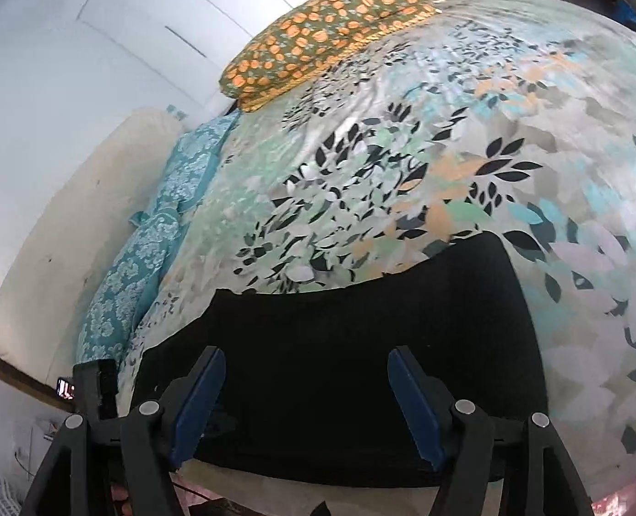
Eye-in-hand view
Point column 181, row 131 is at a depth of 152.3 centimetres.
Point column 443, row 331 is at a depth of 19.3 centimetres.
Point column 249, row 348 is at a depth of 32.4 centimetres.
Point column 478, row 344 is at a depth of 17.0 centimetres.
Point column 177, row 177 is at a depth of 104.4 centimetres.
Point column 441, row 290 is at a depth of 21.0 centimetres.
